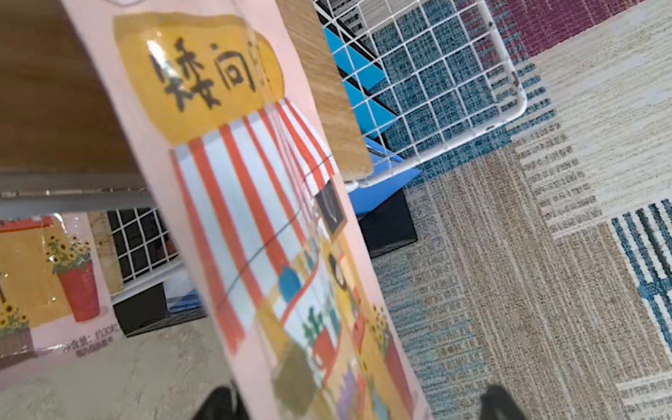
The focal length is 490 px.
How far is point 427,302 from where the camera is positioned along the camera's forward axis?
0.673 metres

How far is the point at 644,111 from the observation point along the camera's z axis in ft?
1.737

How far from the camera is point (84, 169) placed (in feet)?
0.298

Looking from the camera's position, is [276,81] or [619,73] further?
[619,73]

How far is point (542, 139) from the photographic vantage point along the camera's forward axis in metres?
0.585

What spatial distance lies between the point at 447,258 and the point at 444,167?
0.363 ft

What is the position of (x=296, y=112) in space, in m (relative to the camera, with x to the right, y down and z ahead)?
(-0.012, -0.029, 0.153)

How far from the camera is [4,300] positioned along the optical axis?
232mm

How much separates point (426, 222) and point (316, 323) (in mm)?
558

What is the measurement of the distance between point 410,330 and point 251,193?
2.006 ft

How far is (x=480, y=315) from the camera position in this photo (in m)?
0.639

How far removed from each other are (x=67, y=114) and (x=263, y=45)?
6.3cm

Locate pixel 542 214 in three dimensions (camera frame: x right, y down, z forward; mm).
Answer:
(251, 2, 593)

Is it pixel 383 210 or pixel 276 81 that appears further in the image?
pixel 383 210

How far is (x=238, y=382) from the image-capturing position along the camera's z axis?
8.6 cm

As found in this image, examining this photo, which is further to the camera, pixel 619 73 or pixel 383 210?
pixel 383 210

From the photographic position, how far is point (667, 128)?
0.520 m

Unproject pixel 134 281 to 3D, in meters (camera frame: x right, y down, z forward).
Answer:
(-0.111, 0.034, 0.288)

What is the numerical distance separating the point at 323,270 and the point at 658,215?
0.536 metres

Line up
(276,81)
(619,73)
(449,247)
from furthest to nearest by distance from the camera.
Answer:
(449,247)
(619,73)
(276,81)

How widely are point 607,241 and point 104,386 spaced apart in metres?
0.561

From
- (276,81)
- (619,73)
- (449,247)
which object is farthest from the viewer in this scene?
(449,247)

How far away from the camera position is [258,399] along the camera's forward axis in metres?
0.089
